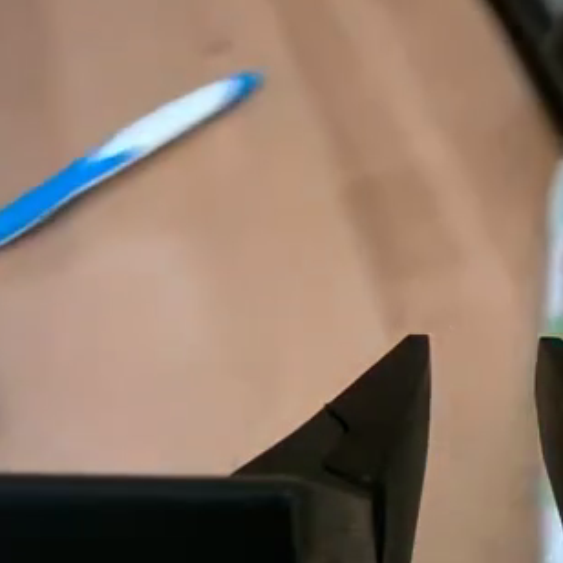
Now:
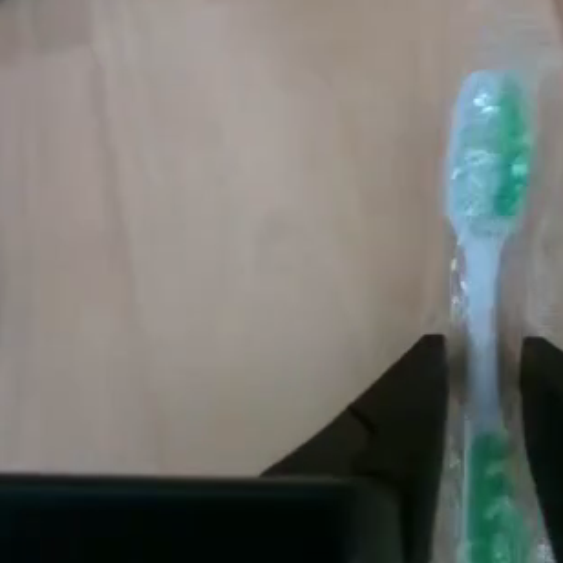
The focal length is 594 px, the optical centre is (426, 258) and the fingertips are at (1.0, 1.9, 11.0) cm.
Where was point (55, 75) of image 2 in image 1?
[59, 283]
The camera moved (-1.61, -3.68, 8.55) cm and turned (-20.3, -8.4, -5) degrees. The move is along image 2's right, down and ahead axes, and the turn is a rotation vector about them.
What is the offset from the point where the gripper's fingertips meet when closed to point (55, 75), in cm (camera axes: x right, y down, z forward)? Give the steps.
In image 1: (59, 283)
Lens distortion: small
With the camera's turn undone = (59, 283) rotated by (20.3, 8.4, 5) degrees = (162, 44)
Shift in x = 162 - 55 = 107 px
Pixels from centre = 162 - 426 = -264 px
Depth = (focal length * move right - pixels from centre * move ahead) / shift = (594 * (-1.61) - (-264) * 8.55) / 107 = (-956.34 - (-2257.2)) / 107 = 1300.86 / 107 = 12.2 cm
Right of the camera: about -7.8 cm
Down from the camera: about -3.8 cm
Offset = (right, down, depth) - fingertips = (-7.8, -3.8, 12.2) - (1.0, 1.9, 11.0) = (-8.8, -5.7, 1.2) cm
Is that point where the fingertips would close? no
